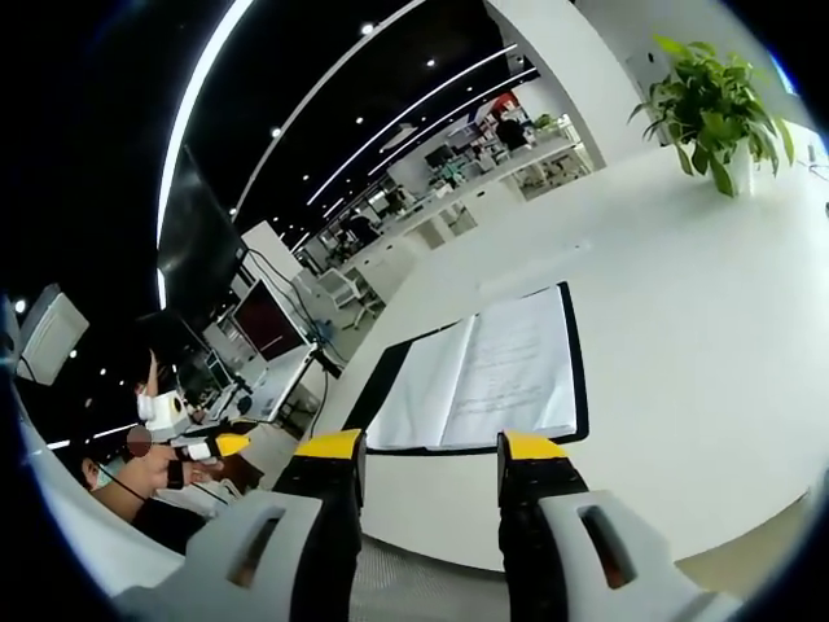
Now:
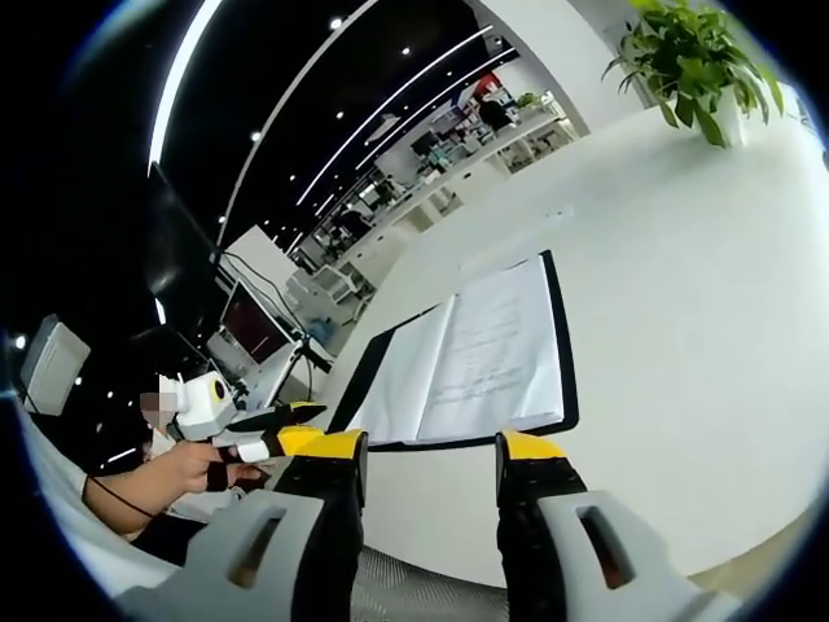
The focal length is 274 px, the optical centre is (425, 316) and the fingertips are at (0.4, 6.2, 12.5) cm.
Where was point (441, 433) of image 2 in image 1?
[464, 440]
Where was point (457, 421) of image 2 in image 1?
[480, 431]
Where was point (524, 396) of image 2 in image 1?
[544, 411]
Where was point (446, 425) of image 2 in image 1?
[469, 434]
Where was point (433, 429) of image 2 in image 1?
[456, 437]
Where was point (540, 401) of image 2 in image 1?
[557, 415]
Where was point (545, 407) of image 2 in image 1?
[561, 421]
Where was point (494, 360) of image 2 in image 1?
[515, 378]
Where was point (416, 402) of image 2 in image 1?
[439, 411]
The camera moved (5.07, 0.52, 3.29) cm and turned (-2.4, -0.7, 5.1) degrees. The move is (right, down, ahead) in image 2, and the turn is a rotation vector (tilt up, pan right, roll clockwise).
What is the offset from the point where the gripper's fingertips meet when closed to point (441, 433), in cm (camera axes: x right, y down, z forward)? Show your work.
In image 1: (464, 440)
Lens distortion: too large to triangulate
Depth: about 30.0 cm
Right of the camera: about 1.8 cm
Down from the camera: about 13.7 cm
Offset = (right, down, depth) - fingertips = (1.8, 13.7, 30.0) - (0.4, 6.2, 12.5) = (1.4, 7.5, 17.5) cm
Between the fingers? no
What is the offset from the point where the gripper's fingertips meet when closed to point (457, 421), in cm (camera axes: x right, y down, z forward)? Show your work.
In image 1: (480, 431)
Lens distortion: too large to triangulate
Depth: about 29.5 cm
Right of the camera: about 3.6 cm
Down from the camera: about 12.0 cm
Offset = (right, down, depth) - fingertips = (3.6, 12.0, 29.5) - (0.4, 6.2, 12.5) = (3.2, 5.8, 17.0) cm
Between the fingers? no
